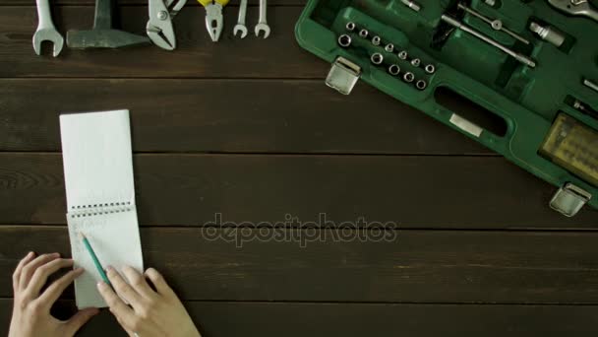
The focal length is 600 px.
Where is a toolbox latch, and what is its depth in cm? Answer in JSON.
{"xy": [569, 200], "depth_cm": 87.8}
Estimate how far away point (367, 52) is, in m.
0.876
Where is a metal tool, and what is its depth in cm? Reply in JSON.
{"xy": [489, 40], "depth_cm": 85.5}
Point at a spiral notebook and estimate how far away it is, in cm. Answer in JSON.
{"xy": [99, 195], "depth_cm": 90.2}
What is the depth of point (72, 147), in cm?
90.4
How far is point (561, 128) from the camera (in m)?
0.865
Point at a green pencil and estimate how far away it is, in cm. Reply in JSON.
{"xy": [94, 258], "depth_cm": 88.9}
